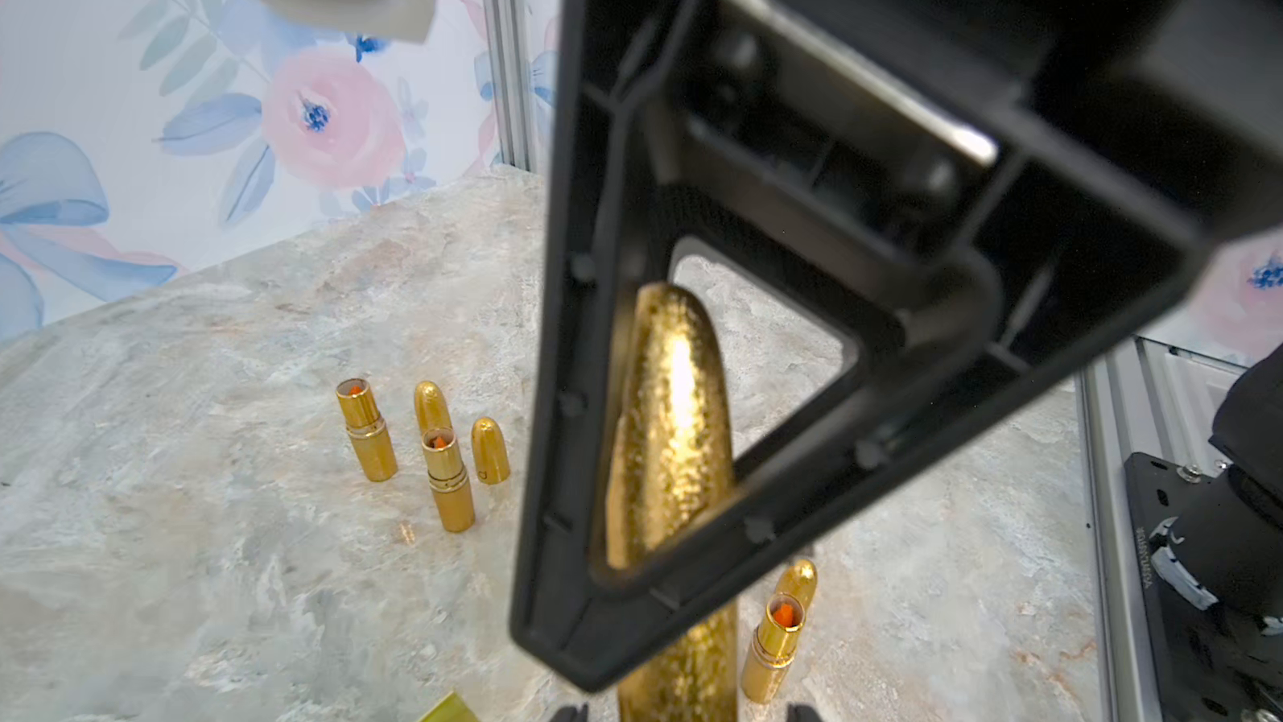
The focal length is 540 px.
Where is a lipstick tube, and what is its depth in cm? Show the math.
Location: (357, 402)
Opposite edges: (348, 379), (386, 480)
Span in pixels = √((386 - 348)² + (480 - 379)²) = 108 px
Actual span ≈ 6.1 cm
Depth = focal length · actual span / span in pixels = 540 · 6.1 / 108 = 30.5 cm
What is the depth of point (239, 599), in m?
0.27
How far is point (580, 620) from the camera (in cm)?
6.9
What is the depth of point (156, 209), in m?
0.45
